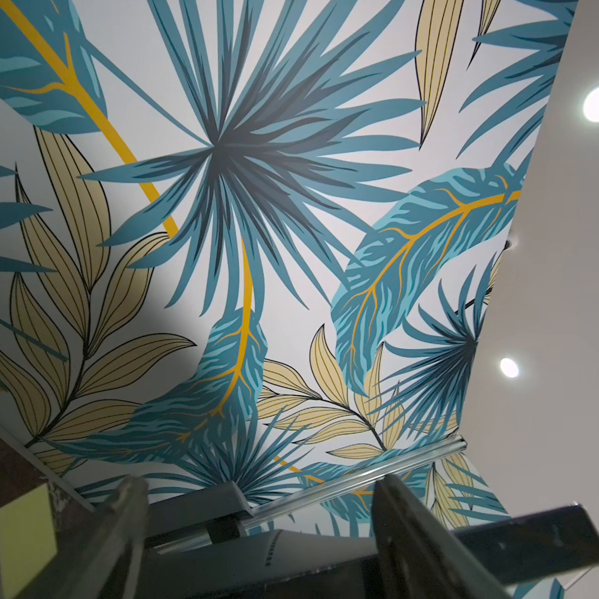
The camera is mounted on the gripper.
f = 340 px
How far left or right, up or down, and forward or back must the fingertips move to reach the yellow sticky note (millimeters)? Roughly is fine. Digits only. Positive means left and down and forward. 86, 34, 12
